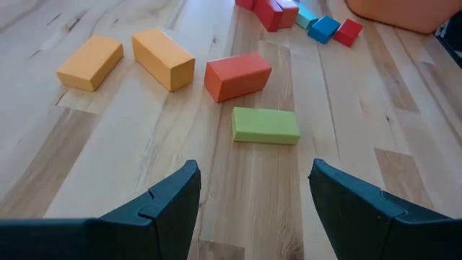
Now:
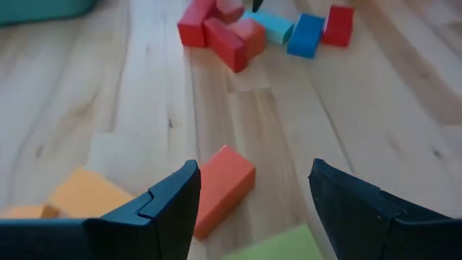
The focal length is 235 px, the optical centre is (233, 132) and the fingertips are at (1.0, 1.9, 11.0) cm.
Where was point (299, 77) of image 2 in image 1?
[311, 50]
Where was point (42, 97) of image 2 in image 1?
out of view
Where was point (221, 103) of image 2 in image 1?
[253, 43]
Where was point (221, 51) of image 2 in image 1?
[262, 15]
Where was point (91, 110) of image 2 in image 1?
[159, 13]
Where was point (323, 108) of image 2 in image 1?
[322, 72]
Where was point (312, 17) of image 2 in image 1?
[331, 20]
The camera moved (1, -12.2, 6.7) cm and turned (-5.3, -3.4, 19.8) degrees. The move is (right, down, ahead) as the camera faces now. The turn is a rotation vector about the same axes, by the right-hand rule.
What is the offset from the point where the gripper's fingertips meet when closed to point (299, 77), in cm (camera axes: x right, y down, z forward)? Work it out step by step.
In image 1: (311, 50)
Lens distortion: small
Without the rotation = (311, 50) rotated by (5.3, 3.4, -19.8) degrees = (292, -2)
Disparity in y = -2 - 77 = -79 px
Pixels from centre = -2 - 132 = -134 px
Depth = (focal length × move down - pixels from centre × move ahead) / disparity = (235 × (-12.2) - (-134) × 6.7) / (-79) = (-2867 - (-897.8)) / (-79) = -1969.2 / (-79) = 24.9 cm
Right of the camera = (x - centre x) × depth / focal length = (299 - 233) × 24.9 / 235 = 7.0 cm
Down from the camera = (y - centre y) × depth / focal length = (77 - 132) × 24.9 / 235 = -5.8 cm
Offset = (right, down, depth) - fingertips = (7.0, -5.8, 24.9) - (1.0, 1.9, 11.0) = (6.0, -7.7, 13.9) cm
Between the fingers? no
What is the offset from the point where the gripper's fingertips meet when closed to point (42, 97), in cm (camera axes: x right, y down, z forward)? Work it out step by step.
In image 1: out of view, so can't triangulate
Depth by eye ≈ 24.2 cm
Right of the camera ≈ -19.9 cm
Down from the camera ≈ -3.6 cm
Offset = (right, down, depth) - fingertips = (-19.9, -3.6, 24.2) - (1.0, 1.9, 11.0) = (-20.9, -5.5, 13.2) cm
Between the fingers? no
